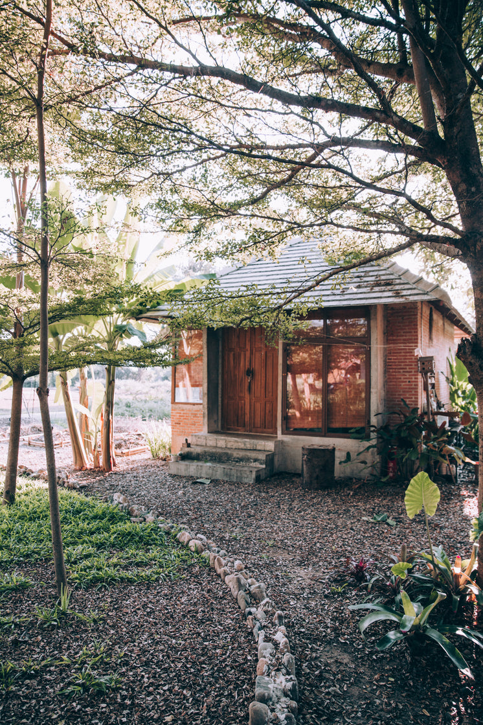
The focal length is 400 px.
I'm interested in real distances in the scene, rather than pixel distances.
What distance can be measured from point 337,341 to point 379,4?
18.2ft

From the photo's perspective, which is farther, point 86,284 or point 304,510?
point 304,510

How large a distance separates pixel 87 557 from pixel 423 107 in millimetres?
5673

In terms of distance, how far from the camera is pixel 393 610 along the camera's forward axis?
3.02m

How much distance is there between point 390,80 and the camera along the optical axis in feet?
14.9

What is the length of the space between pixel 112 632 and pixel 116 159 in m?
4.31

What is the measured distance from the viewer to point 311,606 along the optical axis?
11.6ft

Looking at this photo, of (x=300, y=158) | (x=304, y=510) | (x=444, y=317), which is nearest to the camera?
(x=300, y=158)

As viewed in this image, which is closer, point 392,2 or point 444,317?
point 392,2

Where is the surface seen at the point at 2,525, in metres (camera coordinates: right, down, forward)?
(-2.99, 2.04, 5.00)

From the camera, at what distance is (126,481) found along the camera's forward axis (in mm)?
7918

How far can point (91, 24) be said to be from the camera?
130 inches

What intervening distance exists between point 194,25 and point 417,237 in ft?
10.3

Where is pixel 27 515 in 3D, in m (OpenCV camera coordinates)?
(-2.95, 2.11, 5.51)

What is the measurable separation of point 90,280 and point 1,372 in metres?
2.13

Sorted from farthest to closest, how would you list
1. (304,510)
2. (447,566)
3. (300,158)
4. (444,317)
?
(444,317)
(304,510)
(300,158)
(447,566)

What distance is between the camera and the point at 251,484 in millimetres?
7684

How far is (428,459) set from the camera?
23.5 ft

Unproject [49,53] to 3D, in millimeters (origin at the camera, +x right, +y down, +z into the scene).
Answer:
(-1857, -2987, 3863)

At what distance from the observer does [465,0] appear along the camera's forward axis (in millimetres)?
2957

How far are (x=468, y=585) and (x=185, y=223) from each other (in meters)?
4.60

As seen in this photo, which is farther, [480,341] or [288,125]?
[288,125]

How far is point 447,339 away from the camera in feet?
41.3
